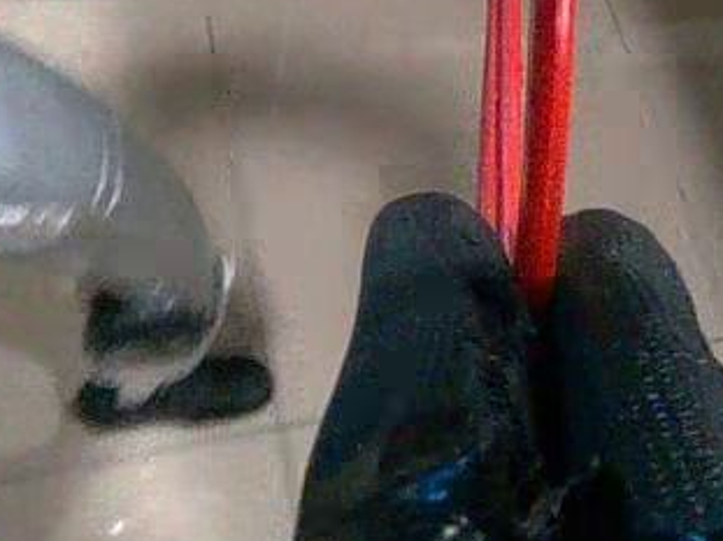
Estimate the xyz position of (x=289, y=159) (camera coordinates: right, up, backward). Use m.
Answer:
(-0.078, 0.124, -1.035)

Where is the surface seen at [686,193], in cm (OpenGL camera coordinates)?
(39.4, 9.3, -110.4)

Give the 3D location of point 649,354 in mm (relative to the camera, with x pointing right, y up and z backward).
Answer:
(21, -6, -68)

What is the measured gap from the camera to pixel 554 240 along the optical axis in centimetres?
7.9

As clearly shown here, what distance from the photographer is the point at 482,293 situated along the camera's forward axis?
0.241 ft

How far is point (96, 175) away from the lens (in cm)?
48.3

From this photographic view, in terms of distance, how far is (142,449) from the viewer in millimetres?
905

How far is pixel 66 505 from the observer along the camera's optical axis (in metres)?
0.879

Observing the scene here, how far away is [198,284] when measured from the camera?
63.0 centimetres

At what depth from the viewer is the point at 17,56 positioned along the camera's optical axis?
0.444 meters

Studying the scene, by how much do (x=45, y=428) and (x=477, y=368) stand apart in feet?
2.925

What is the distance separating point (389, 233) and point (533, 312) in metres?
0.015

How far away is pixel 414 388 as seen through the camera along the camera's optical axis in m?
0.064

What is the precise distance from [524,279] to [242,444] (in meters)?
0.866

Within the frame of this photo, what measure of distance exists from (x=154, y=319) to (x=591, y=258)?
0.583m

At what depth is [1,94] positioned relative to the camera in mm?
433

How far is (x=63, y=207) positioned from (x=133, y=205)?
49 mm
